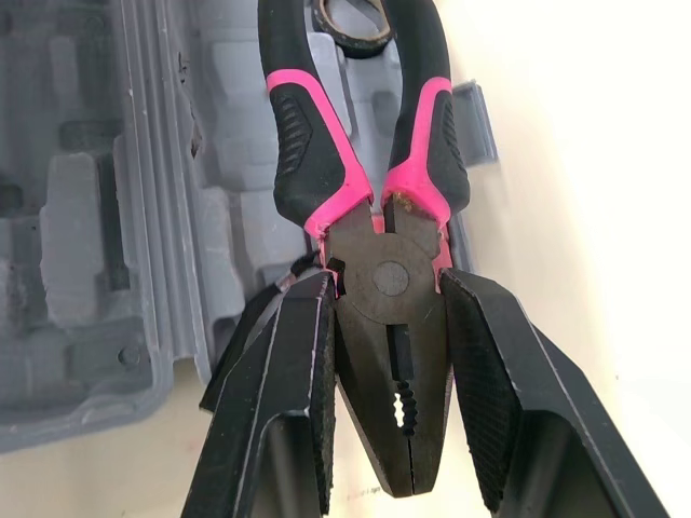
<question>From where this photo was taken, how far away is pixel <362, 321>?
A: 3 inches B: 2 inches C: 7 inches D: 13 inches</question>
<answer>A: 3 inches</answer>
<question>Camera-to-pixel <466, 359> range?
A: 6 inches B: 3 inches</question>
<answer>B: 3 inches</answer>
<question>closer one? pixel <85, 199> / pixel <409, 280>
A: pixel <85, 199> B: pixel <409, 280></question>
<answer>B: pixel <409, 280></answer>
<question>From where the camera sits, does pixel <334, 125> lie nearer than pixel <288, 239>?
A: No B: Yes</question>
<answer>B: Yes</answer>
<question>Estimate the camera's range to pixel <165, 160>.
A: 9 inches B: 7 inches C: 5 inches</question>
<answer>B: 7 inches</answer>
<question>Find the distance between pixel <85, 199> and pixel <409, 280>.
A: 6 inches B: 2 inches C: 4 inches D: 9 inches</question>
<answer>A: 6 inches</answer>
